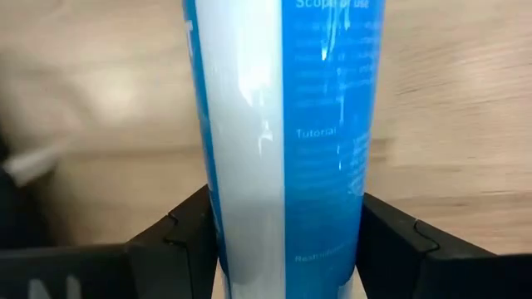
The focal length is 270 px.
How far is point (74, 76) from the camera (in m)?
0.107
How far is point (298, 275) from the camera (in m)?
0.069
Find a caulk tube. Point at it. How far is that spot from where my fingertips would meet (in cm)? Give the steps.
Where the fingertips would meet: at (292, 198), depth ≈ 11.0 cm
Caulk tube: at (285, 52), depth ≈ 5.2 cm
Forward = object depth − fingertip depth = 5.2 − 11.0 = -5.8 cm
Right of the fingertips ≈ -0.7 cm
Down from the fingertips ≈ -3.8 cm
Total distance = √(forward² + right² + down²) = √((-5.8)² + (-0.7)² + (-3.8)²) = 7.0 cm
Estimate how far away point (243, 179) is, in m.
0.061
